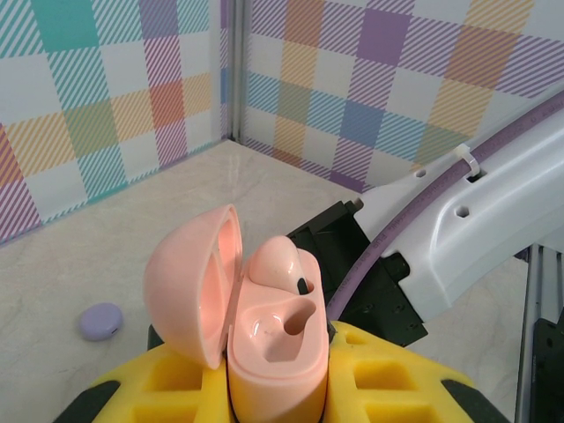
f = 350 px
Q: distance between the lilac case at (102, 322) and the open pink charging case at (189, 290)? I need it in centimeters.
43.8 centimeters.

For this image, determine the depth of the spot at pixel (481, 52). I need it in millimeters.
585 millimeters.

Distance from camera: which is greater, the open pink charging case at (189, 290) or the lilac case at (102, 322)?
The lilac case.

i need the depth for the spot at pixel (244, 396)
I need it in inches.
2.3 inches.

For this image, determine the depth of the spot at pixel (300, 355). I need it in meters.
0.066 meters.

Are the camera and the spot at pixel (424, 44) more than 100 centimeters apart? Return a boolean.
False

